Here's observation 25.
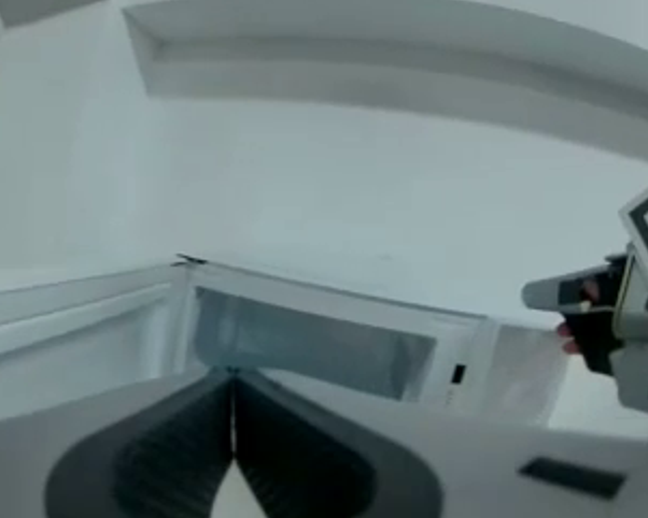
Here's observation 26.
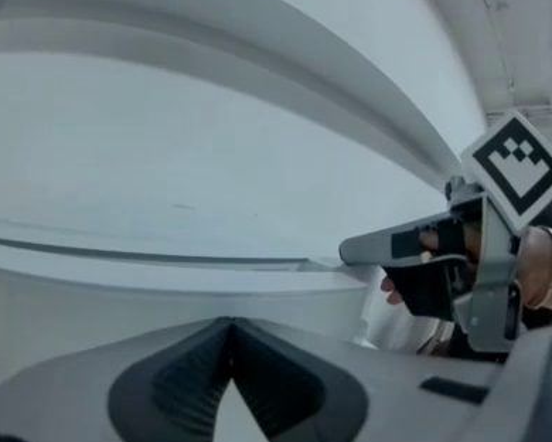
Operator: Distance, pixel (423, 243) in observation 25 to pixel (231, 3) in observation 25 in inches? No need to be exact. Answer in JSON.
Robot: {"answer_in": 23}
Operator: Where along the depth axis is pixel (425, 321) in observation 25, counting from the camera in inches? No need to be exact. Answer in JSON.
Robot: {"answer_in": 14}
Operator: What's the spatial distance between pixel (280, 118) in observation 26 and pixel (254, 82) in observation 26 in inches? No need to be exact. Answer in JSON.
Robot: {"answer_in": 5}
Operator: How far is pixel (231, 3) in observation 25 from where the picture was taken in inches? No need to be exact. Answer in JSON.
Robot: {"answer_in": 19}
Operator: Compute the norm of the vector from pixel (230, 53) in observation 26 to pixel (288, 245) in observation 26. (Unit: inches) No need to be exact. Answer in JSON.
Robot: {"answer_in": 20}
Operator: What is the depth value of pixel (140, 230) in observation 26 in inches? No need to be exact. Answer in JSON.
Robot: {"answer_in": 14}
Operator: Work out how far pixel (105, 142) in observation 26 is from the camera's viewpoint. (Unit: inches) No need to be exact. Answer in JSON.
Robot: {"answer_in": 12}
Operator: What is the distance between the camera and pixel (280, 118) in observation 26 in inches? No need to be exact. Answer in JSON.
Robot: {"answer_in": 21}
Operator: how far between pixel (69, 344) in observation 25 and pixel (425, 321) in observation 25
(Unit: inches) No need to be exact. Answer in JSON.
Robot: {"answer_in": 13}
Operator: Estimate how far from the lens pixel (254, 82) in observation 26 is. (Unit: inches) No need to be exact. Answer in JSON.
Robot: {"answer_in": 19}
